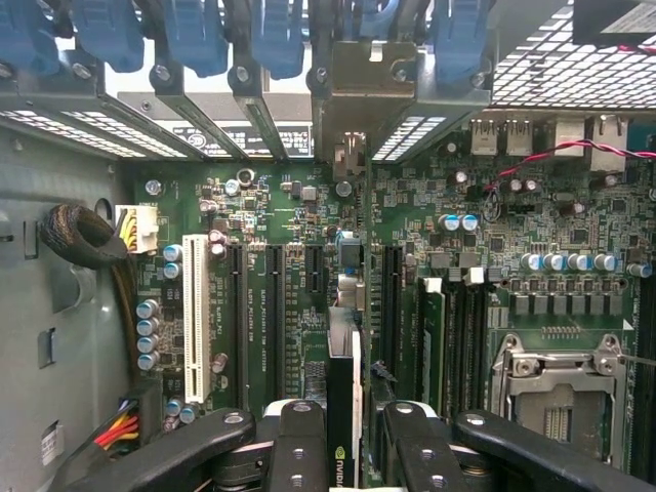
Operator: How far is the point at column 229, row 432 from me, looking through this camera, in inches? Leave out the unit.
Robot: 3.6
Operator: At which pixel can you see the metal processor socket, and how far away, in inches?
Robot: column 558, row 385, 8.7 inches
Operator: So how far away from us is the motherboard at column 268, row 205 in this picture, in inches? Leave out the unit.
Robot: 8.4
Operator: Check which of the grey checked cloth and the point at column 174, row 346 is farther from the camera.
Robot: Not in the image
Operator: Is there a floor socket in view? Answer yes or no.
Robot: No
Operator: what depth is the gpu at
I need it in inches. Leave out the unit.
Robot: 4.8
